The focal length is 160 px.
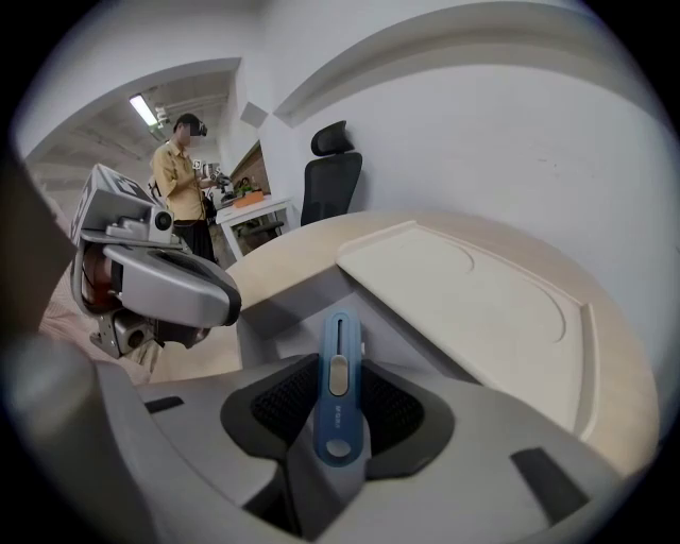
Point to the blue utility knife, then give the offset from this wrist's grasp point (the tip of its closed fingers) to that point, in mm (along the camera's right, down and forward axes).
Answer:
[338,357], offset (6, 5, -4)

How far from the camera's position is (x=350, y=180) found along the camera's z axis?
783 millimetres

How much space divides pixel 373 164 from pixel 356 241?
788mm

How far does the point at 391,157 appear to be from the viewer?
0.650 metres

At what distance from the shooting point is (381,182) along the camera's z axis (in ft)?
2.502

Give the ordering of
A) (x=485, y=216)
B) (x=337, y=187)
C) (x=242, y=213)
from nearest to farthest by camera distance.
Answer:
(x=485, y=216) < (x=337, y=187) < (x=242, y=213)

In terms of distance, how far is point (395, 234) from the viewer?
21.0 cm

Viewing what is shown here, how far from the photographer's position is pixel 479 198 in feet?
1.490

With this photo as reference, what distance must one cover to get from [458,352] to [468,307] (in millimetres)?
43

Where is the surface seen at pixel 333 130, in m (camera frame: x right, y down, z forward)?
(-0.039, -0.796, 0.723)

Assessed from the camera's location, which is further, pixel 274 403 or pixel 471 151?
pixel 471 151

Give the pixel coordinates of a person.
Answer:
[187, 175]

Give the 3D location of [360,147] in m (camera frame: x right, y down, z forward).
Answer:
(0.112, -0.683, 0.740)

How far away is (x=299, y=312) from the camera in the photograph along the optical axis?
7.23 inches

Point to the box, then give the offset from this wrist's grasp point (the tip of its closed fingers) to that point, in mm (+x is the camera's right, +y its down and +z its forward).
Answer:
(279,318), offset (-61, -1, 66)

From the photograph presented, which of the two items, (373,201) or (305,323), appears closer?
(305,323)

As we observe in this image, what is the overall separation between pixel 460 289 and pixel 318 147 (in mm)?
1112

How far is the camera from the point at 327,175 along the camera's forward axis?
0.891 metres

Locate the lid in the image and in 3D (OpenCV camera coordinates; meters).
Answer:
[468,298], at (0.106, 0.021, 0.112)

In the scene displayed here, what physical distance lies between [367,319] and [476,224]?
543 millimetres

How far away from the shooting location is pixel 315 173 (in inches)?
37.88
